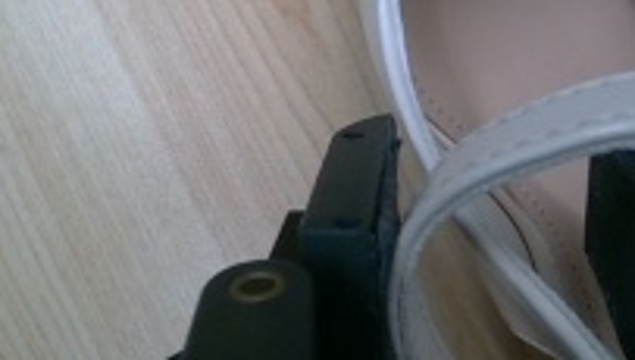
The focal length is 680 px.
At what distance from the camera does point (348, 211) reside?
0.254 feet

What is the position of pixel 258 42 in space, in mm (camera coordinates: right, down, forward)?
(-12, -30, 151)

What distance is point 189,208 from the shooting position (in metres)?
0.152

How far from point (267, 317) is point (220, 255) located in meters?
0.085

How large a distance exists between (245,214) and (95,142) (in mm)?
36

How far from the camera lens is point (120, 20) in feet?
0.513

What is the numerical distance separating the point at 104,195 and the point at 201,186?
0.021 meters

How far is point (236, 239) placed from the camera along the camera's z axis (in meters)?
0.150

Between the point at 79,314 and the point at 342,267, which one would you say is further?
the point at 79,314

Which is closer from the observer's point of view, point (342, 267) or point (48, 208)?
point (342, 267)

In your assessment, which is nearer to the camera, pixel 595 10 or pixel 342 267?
pixel 342 267

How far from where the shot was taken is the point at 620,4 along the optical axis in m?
0.139

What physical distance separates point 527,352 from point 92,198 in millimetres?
96

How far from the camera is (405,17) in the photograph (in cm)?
14.6

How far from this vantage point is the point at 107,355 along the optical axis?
0.153 metres

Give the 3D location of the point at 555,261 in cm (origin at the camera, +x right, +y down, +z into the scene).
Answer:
(4.6, 1.6, 12.7)

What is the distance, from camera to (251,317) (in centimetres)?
6.7

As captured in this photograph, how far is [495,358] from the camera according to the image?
0.134 metres

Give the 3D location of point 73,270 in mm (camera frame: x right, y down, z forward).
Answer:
(-50, 18, 155)

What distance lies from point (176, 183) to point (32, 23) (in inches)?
1.90
